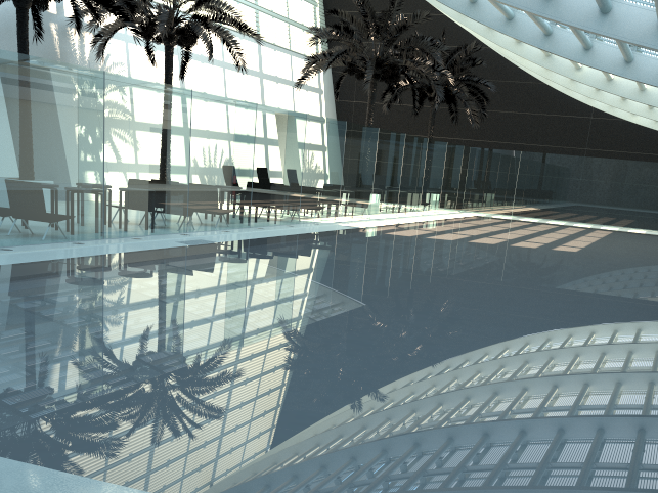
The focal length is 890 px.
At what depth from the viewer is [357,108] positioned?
43.5 metres

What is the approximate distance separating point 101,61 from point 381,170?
8.78 m

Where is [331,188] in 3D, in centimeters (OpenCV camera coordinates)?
(5, -150, 2547)

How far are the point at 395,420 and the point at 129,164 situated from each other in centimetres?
1126

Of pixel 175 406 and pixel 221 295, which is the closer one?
pixel 175 406

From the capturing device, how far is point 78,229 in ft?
49.2

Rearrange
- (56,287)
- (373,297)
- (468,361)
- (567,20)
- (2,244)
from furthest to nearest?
(567,20) → (2,244) → (373,297) → (56,287) → (468,361)

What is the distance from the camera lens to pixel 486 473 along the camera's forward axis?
5080mm

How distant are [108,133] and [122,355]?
9.01 meters

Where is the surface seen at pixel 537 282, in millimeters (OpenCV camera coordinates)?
(3531, 615, 15441)

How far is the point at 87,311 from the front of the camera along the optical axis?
9.13 metres

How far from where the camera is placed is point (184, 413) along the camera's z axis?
5.77m

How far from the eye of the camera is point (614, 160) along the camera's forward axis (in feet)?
126

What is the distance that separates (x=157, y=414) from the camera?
5690 mm

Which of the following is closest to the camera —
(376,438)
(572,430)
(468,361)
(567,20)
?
(376,438)

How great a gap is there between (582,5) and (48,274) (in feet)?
32.0

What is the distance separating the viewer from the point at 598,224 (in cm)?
3856

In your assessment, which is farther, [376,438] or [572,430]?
[572,430]

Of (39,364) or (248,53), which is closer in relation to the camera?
(39,364)

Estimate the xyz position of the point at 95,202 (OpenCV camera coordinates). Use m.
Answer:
(-3.87, -0.71, 15.42)

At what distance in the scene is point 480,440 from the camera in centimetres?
575

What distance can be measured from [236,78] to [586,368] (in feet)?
90.9

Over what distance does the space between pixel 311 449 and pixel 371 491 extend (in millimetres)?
723
